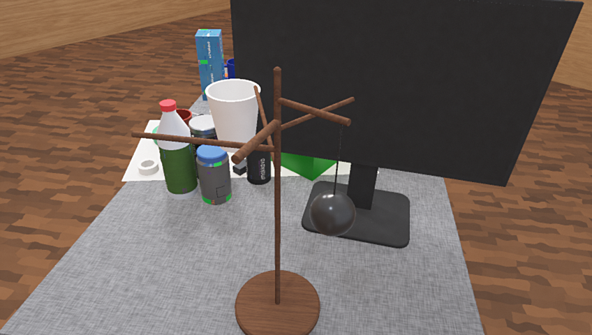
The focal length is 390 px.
the box at 209,58 z-depth (cm) = 118.9
the ball at 332,213 distance from viewpoint (cm) = 41.8
less depth (the spot at pixel 563,170 vs the spot at pixel 305,153) = spot at pixel 305,153
farther from lens, the spot at pixel 241,28 or the bottle at 176,154 = bottle at 176,154
